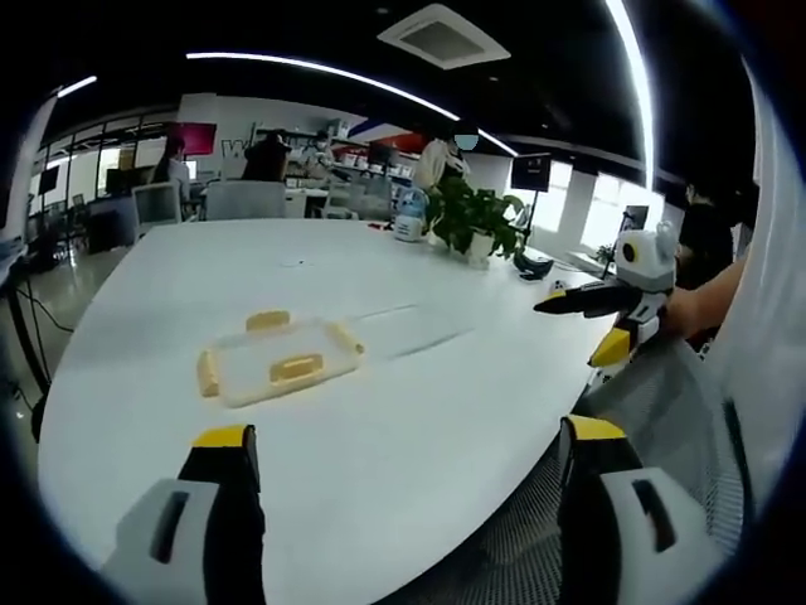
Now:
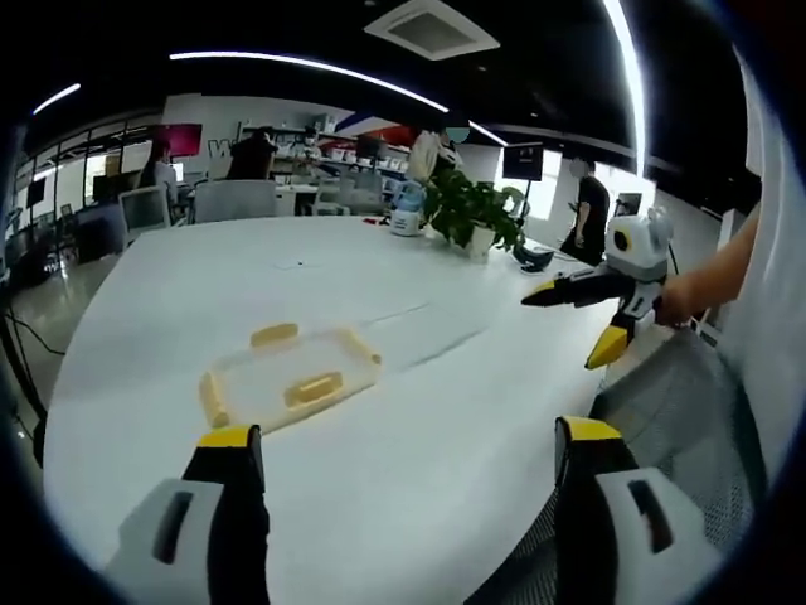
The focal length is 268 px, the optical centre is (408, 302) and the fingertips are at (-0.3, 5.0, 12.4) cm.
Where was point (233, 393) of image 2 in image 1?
[225, 367]
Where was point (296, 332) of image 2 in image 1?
[288, 320]
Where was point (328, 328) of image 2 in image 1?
[318, 320]
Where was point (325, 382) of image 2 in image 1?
[307, 362]
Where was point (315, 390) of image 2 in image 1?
[296, 368]
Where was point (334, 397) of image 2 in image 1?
[315, 377]
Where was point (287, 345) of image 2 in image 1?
[279, 331]
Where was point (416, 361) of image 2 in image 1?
[398, 352]
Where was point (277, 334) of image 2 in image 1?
[271, 321]
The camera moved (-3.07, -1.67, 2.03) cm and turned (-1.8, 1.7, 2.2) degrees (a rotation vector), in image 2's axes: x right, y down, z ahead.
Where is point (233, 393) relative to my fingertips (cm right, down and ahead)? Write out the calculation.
Same point in image 1: (225, 367)
Lens distortion: too large to triangulate
Depth by eye ≈ 21.6 cm
Right of the camera ≈ -17.8 cm
Down from the camera ≈ 9.2 cm
From the fingertips = (right, down, depth) − fingertips = (-17.8, 9.2, 21.6) − (-0.3, 5.0, 12.4) = (-17.5, 4.2, 9.2) cm
Between the fingers? no
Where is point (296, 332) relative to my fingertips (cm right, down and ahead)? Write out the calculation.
Same point in image 1: (288, 320)
Lens distortion: too large to triangulate
Depth by eye ≈ 30.0 cm
Right of the camera ≈ -13.5 cm
Down from the camera ≈ 3.6 cm
From the fingertips = (right, down, depth) − fingertips = (-13.5, 3.6, 30.0) − (-0.3, 5.0, 12.4) = (-13.2, -1.4, 17.6) cm
Between the fingers? no
